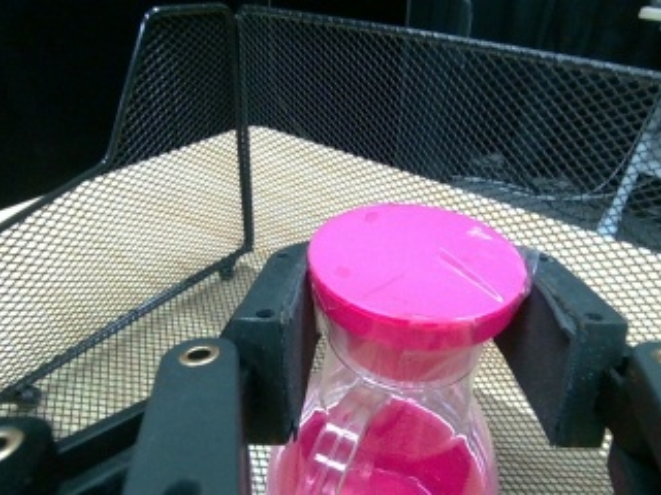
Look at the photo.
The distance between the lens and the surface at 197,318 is 26.7 cm.
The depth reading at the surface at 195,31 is 21.3 cm.
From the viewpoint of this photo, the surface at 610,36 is 154.2 cm away.
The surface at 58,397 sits 22.1 cm from the camera.
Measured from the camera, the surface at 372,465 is 8.1 cm away.
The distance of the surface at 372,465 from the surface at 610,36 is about 195.4 cm.
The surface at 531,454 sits 19.6 cm from the camera.
